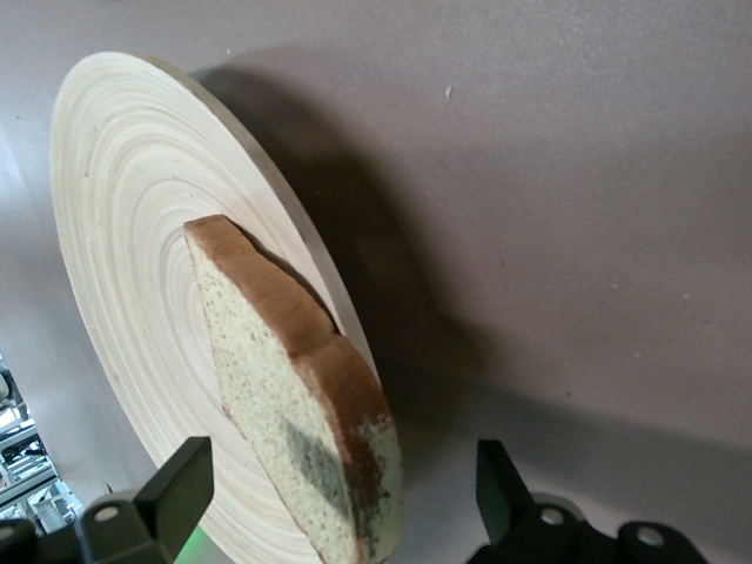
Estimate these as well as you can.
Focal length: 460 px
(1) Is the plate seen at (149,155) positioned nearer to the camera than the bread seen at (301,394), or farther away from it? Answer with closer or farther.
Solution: farther
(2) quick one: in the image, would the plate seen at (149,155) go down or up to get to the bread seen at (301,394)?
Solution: down
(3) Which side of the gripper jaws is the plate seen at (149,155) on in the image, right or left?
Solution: left
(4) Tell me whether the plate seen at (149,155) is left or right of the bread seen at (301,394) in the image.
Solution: left
